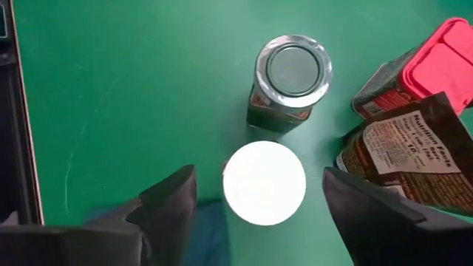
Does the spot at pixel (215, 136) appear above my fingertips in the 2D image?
Yes.
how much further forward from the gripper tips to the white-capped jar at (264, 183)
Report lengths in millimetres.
Around 15 millimetres.
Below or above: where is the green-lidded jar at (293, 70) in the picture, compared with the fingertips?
Above.
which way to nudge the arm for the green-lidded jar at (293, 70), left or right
Right.
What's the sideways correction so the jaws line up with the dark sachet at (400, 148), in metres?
Right: 0.093 metres.
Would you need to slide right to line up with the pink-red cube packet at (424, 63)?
Yes.
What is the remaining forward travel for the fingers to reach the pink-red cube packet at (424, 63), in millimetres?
Around 73 millimetres.
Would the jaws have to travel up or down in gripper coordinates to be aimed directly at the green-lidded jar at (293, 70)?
Up.
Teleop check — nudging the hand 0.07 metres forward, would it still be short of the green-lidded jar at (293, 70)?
No.
